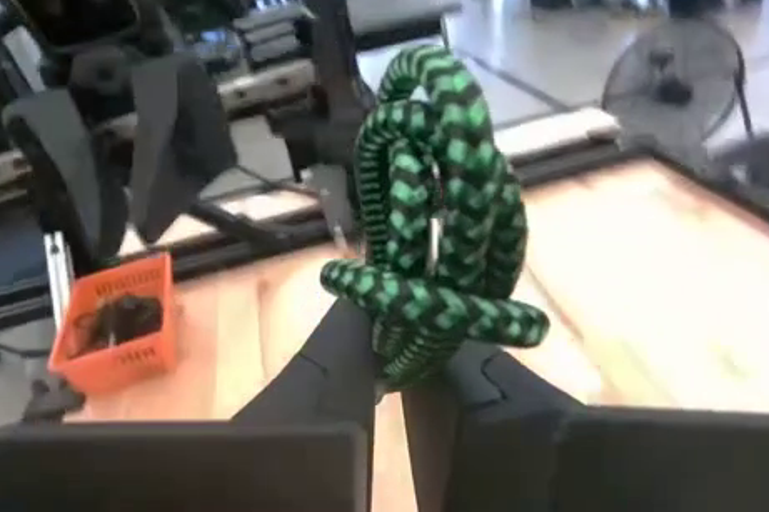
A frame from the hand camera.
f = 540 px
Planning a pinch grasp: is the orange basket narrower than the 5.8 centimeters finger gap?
no
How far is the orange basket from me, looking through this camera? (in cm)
50.7 centimeters
